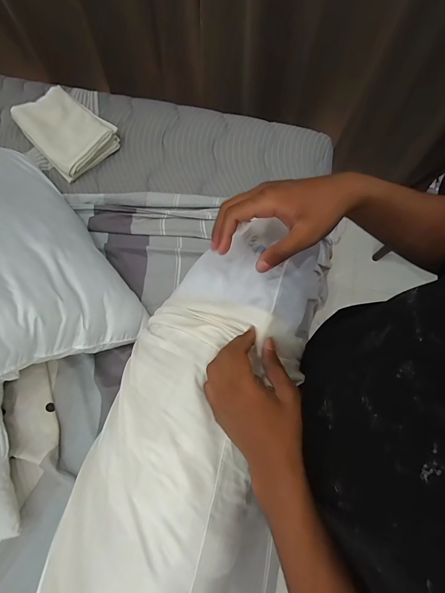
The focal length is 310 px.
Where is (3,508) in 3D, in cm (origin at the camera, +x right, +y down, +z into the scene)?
(-36.4, 35.1, 51.9)

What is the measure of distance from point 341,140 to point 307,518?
4.359 feet

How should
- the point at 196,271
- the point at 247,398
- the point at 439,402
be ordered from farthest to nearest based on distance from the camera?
the point at 196,271 → the point at 247,398 → the point at 439,402

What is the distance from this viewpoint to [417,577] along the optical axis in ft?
0.503

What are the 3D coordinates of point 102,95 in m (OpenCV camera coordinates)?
(-0.377, -0.637, 0.942)

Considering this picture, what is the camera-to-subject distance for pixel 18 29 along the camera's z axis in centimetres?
112.6

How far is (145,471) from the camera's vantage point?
0.311 metres

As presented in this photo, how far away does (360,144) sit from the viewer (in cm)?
125.7

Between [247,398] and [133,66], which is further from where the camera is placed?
[133,66]

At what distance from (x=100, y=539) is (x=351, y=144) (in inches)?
56.75

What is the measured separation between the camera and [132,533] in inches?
11.51

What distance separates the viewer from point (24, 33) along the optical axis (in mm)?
1136

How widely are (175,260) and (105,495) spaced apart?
489 millimetres

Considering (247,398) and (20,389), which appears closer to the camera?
(247,398)

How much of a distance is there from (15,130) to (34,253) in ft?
2.023

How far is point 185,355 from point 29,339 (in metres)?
0.269

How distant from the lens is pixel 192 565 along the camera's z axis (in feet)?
0.909

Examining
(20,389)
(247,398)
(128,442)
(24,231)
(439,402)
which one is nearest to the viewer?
(439,402)

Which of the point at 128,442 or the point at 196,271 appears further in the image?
the point at 196,271

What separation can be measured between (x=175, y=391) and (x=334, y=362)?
0.170 meters

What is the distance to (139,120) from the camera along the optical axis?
0.886 m

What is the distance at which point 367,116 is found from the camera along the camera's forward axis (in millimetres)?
1127

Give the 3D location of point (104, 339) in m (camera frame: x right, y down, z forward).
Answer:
(-0.227, 0.080, 0.588)
